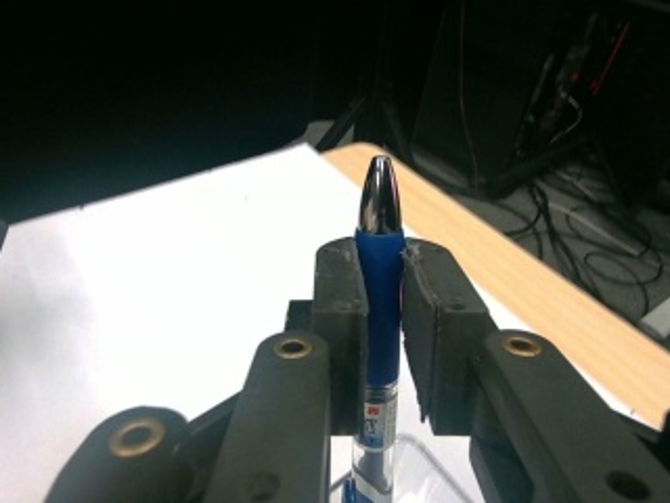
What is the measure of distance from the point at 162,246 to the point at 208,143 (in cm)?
40.2

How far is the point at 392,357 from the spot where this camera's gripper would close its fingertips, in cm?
2.1

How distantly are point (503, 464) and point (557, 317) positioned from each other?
1.189 ft

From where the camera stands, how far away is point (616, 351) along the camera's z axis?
0.367m

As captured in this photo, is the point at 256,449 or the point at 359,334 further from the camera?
the point at 359,334

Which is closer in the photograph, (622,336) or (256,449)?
(256,449)

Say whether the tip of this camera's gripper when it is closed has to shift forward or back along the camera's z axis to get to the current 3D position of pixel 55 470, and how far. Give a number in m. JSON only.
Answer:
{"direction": "forward", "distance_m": 0.139}

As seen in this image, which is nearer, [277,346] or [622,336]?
[277,346]

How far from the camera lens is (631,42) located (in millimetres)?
1603

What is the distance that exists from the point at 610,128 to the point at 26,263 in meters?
1.919

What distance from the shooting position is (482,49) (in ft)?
4.862

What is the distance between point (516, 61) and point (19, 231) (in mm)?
1455

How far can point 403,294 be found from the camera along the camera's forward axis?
102 mm

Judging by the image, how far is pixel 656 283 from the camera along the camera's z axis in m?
1.394

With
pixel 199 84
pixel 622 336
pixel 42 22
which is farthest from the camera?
pixel 199 84

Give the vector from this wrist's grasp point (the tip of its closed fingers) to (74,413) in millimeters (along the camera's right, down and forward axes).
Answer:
(-168, 92, 163)

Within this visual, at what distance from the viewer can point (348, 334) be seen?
7.8 centimetres

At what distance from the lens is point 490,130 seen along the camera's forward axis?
1.591 meters

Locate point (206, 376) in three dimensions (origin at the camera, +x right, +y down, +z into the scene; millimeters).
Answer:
(-85, 82, 301)

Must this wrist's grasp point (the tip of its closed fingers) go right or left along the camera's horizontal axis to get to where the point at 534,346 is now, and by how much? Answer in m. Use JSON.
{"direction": "right", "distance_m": 0.021}

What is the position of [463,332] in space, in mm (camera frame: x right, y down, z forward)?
(22, 14, 76)

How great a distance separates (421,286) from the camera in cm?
8.6

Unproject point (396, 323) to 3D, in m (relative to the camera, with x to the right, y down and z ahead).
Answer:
(0.015, 0.018, 0.111)

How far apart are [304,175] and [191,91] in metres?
0.314

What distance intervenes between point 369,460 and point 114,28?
2.074 feet

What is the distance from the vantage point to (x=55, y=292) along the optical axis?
0.341 m

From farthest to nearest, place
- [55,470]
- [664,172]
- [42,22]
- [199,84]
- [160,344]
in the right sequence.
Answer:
[664,172] > [199,84] > [42,22] > [160,344] > [55,470]
